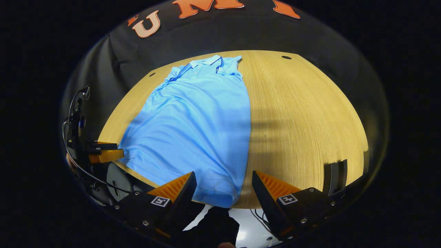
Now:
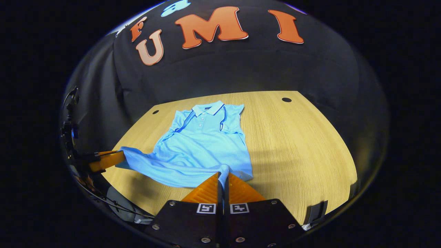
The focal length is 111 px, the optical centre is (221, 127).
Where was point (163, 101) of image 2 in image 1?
[160, 65]
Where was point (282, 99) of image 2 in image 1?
[282, 56]
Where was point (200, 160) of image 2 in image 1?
[193, 99]
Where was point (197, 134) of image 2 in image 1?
[192, 79]
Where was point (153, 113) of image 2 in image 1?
[149, 76]
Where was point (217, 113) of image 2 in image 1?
[214, 63]
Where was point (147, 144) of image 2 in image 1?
[141, 99]
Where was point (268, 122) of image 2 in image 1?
[267, 69]
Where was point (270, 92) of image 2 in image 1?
[269, 51]
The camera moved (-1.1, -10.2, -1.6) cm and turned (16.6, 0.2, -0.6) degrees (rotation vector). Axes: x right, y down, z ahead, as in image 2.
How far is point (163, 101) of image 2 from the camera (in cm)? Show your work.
Same point in image 1: (160, 65)
Lens distortion: too large to triangulate
Estimated depth ≈ 76.9 cm
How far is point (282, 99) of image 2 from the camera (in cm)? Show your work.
Same point in image 1: (282, 56)
Lens distortion: too large to triangulate
Estimated depth ≈ 48.5 cm
